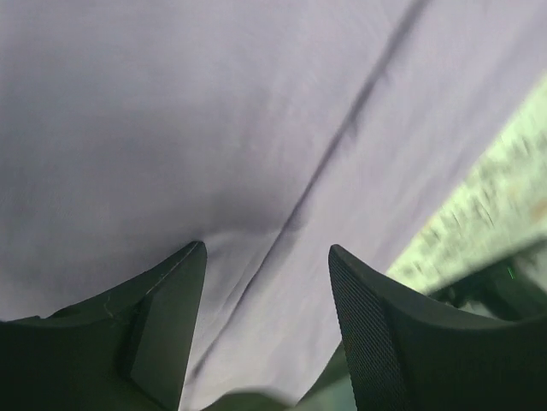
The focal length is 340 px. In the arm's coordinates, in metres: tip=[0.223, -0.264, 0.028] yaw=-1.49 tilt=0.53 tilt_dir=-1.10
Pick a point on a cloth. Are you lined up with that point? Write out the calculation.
Cloth: pixel (272, 132)
Spot straight below the gripper: (248, 228)
Offset right in the image ≈ 0.011 m
Offset up in the image ≈ 0.048 m
Image right, in the arm's axes = (cos(yaw), sin(yaw)) = (cos(-1.49), sin(-1.49)) = (0.081, -0.997)
Image up, in the arm's axes = (-sin(yaw), cos(yaw)) = (0.997, 0.081)
Move = offset right × image right + offset up × image up = 0.011 × (0.081, -0.997) + 0.048 × (0.997, 0.081) = (0.049, -0.007) m
Target = tip + move = (0.223, -0.264) + (0.049, -0.007) = (0.272, -0.271) m
Length of the move = √(0.049² + (-0.007)²) = 0.049 m
Lined up (within 0.02 m)? 0.049 ≥ 0.02, so no
